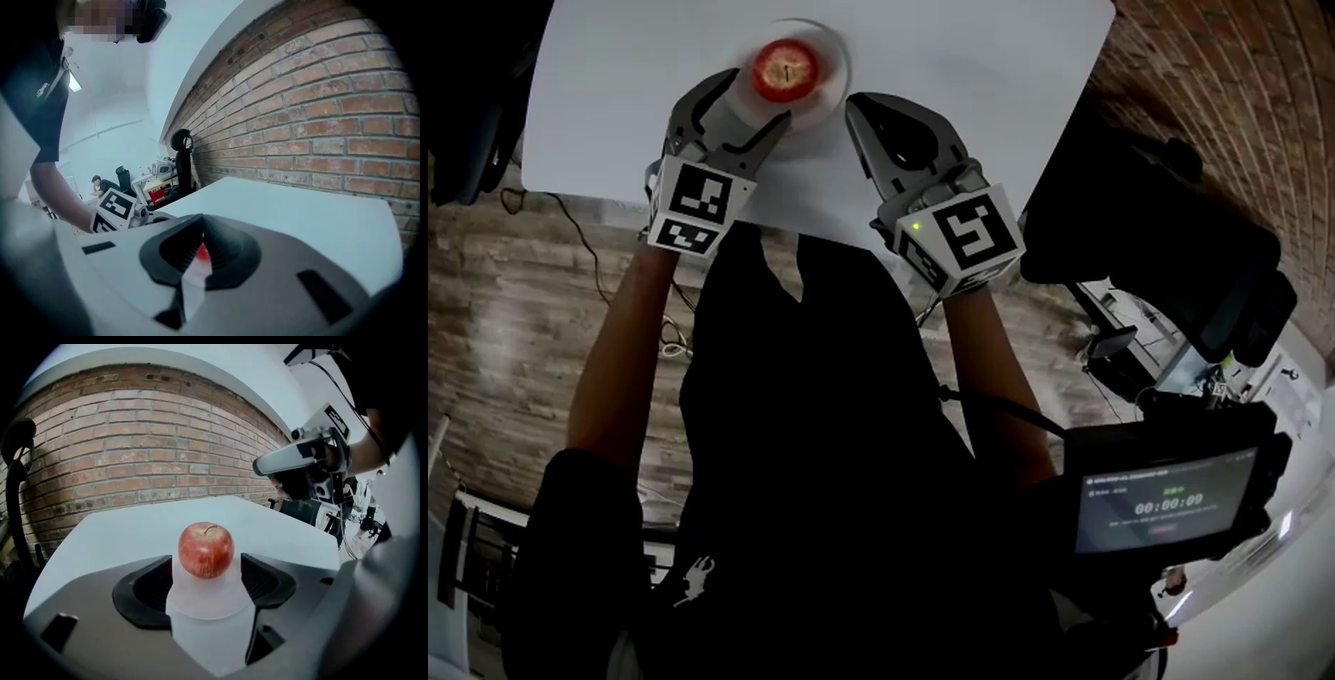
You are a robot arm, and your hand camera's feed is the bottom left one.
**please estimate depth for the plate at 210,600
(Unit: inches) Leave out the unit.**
4.0

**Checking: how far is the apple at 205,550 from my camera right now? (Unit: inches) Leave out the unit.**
3.8

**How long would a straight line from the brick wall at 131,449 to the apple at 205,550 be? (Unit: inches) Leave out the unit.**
17.5

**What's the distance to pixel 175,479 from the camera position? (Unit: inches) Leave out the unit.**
16.7

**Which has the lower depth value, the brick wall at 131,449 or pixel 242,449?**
brick wall at 131,449

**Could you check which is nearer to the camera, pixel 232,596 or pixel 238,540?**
pixel 232,596

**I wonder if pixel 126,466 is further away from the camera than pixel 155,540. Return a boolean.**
true

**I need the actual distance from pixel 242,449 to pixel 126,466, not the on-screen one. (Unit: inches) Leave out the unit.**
25.1

